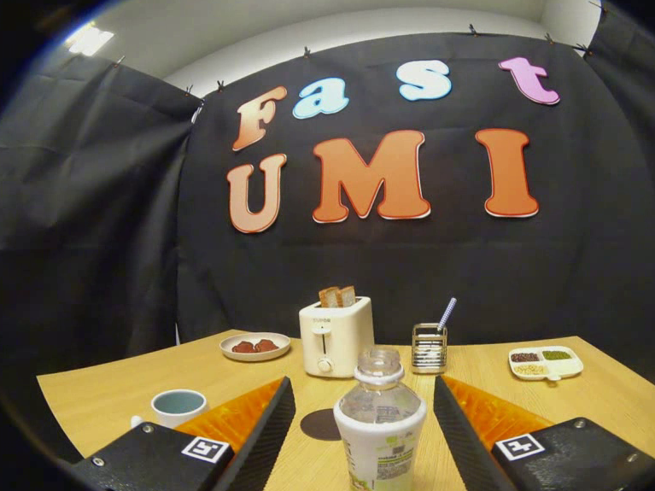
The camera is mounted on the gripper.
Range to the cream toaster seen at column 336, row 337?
Approx. 52.9 centimeters.
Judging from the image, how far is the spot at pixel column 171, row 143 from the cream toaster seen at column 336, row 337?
Approx. 144.3 centimeters.
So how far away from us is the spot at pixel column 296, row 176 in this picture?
Approx. 93.0 centimeters.
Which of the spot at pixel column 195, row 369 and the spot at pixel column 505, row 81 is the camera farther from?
The spot at pixel column 505, row 81.
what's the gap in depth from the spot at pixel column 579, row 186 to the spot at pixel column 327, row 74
Approx. 44.0 centimeters.
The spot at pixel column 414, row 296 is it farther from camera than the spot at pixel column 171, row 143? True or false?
False.
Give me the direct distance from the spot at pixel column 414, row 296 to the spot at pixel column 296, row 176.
Approx. 58.8 centimeters.
